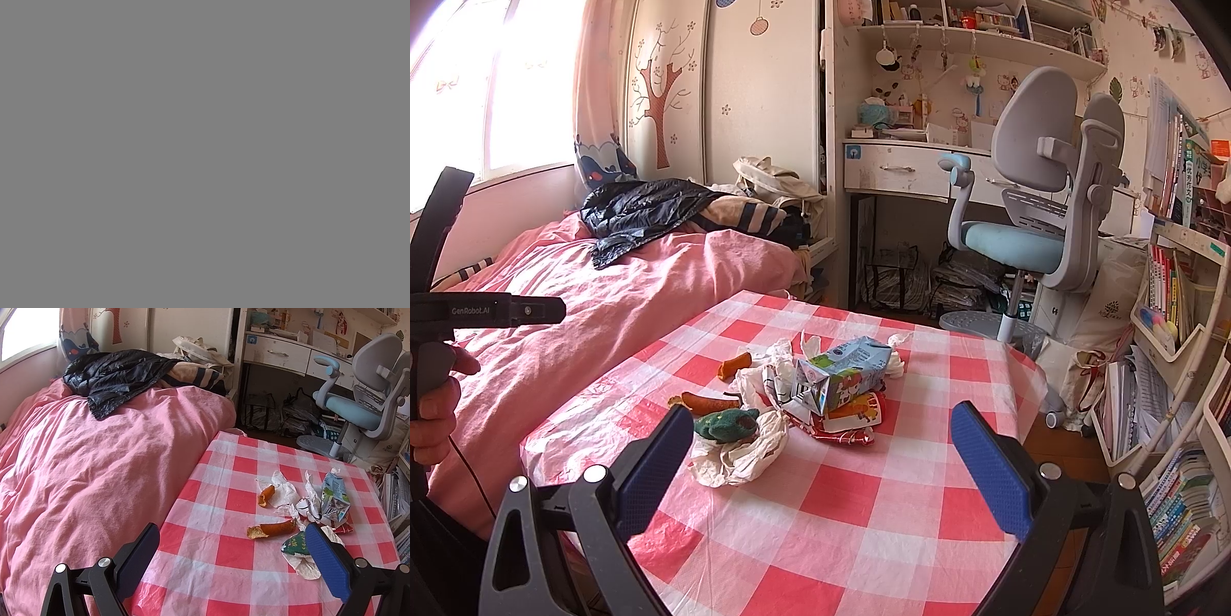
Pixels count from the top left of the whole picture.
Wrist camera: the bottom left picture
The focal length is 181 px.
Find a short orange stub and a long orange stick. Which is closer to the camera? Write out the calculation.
Short orange stub: at (267, 492), depth ≈ 34.4 cm
Long orange stick: at (273, 528), depth ≈ 28.2 cm
Comparison: 28.2 < 34.4
Closer: long orange stick
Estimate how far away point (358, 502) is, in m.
0.367
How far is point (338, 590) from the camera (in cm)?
6.1
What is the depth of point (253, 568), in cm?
23.9
